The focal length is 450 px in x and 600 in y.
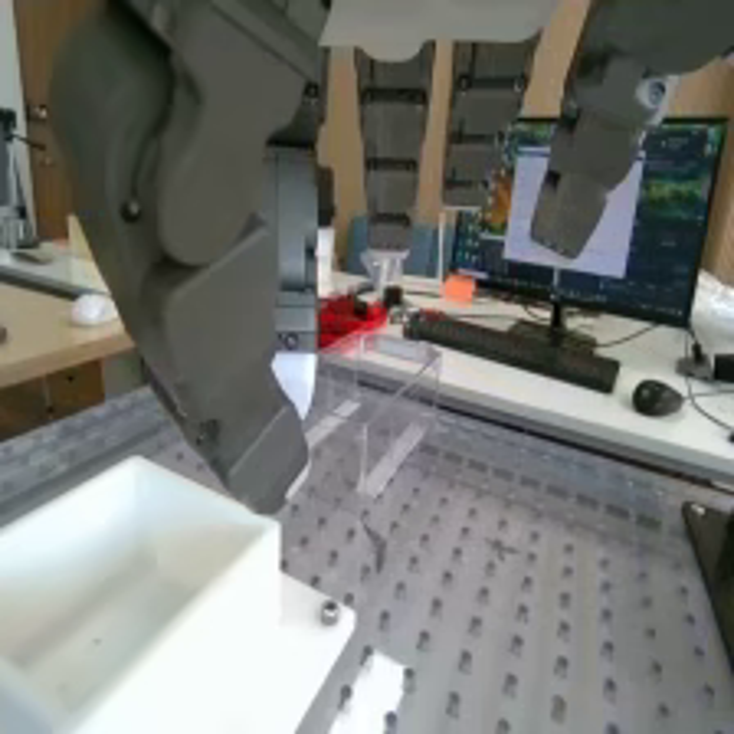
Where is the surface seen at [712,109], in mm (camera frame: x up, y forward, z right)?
(939, 2170, 1660)

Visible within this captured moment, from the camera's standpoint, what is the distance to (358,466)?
1.223ft

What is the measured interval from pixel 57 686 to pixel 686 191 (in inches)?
43.97

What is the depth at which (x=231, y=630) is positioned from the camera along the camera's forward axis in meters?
0.195

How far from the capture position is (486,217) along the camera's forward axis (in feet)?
3.664

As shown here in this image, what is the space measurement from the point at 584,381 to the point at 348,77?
8.250 feet

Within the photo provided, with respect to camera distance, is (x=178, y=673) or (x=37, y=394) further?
(x=37, y=394)

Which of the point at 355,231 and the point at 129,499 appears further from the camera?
the point at 355,231

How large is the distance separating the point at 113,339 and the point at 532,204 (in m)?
0.906

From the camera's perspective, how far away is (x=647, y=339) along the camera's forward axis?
3.912 ft

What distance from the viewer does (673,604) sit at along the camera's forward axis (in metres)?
0.295

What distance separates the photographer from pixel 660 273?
3.065 feet

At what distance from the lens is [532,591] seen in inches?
11.55

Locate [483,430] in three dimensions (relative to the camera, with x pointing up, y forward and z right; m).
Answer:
(-0.053, 0.484, 0.120)

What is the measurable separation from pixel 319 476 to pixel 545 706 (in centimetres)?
20.8

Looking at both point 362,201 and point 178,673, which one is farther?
point 362,201

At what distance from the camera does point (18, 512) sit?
316mm
